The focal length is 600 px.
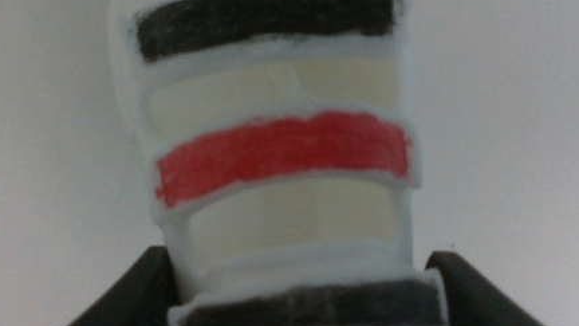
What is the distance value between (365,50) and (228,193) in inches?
1.22

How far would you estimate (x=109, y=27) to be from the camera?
0.17 metres

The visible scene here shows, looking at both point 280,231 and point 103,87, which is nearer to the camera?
point 280,231

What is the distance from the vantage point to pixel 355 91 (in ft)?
0.31

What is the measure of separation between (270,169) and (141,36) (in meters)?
0.03

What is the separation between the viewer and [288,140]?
90 millimetres

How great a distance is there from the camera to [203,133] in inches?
3.61

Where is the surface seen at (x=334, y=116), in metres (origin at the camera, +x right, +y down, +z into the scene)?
(0.007, -0.007, 0.092)

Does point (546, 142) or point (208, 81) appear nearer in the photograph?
point (208, 81)

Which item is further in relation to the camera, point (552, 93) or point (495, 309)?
point (552, 93)

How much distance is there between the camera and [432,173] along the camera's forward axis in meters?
0.18

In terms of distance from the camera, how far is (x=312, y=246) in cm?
9.1

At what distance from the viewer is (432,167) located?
0.18m

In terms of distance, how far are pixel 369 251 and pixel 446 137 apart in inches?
3.73

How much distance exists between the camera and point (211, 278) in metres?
0.09

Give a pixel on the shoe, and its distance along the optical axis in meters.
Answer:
(264, 67), 0.093 meters

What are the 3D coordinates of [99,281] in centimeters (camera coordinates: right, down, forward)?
(-5.9, 3.7, 18.8)
